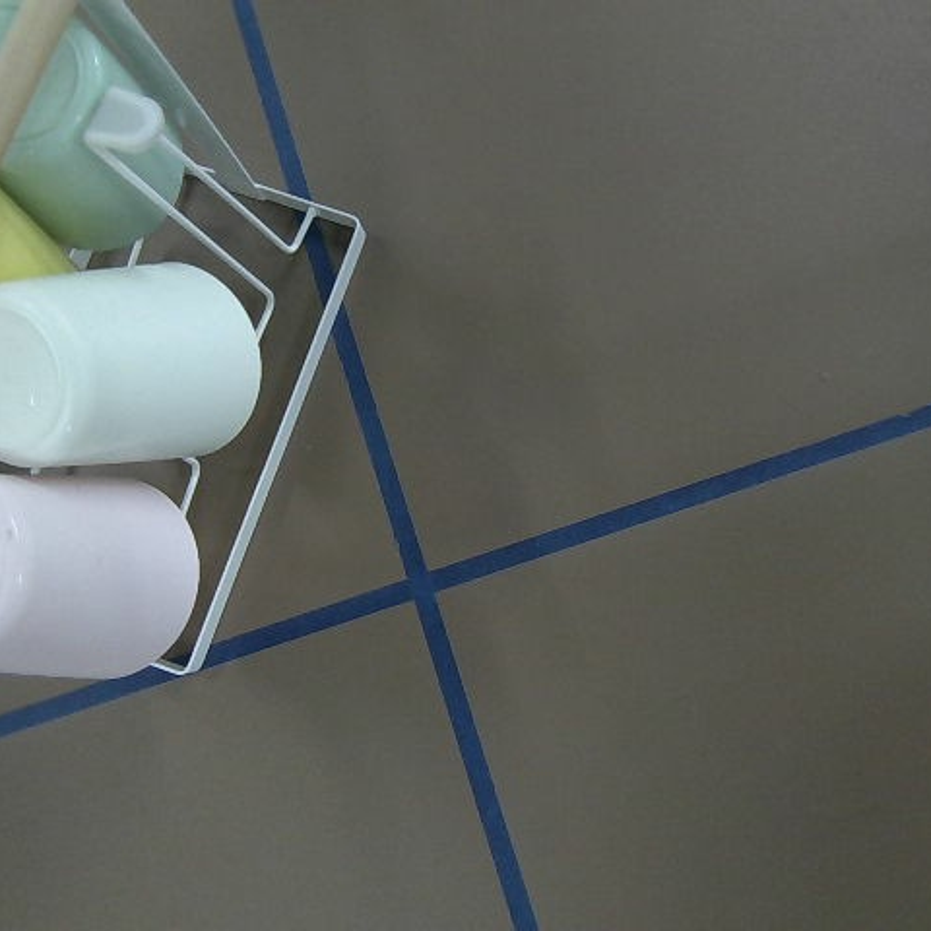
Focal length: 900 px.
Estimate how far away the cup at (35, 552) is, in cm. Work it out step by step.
Actual span ≈ 6.3 cm
Edge pixels: (33, 674), (37, 478)
Span in pixels = sqrt((37 - 33)^2 + (674 - 478)^2) = 196 px
Distance from the camera = focal length * actual span / span in pixels = 900 * 6.3 / 196 = 28.9 cm
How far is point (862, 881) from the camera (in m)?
0.38
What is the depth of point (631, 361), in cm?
42.3
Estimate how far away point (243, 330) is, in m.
0.34
